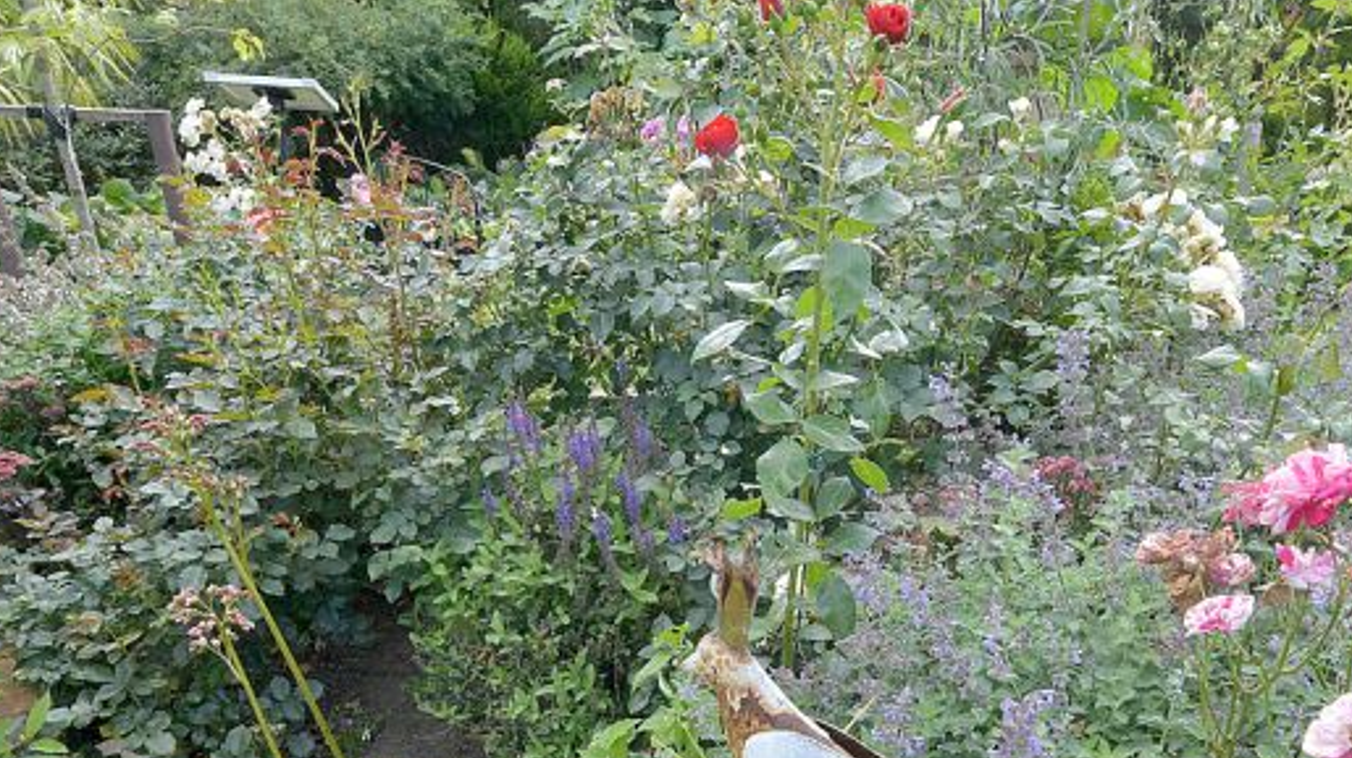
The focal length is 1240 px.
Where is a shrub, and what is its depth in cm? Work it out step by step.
Location: (353, 56)
Edge pixels: (148, 19), (536, 93)
Size in pixels = √((536 - 148)² + (93 - 19)²) = 395 px
Physical size ≈ 149.5 cm
Depth = focal length × physical size / size in pixels = 1240 × 149.5 / 395 = 469.3 cm
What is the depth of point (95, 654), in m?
1.444
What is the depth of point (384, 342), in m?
1.720
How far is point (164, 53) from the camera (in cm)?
447.7
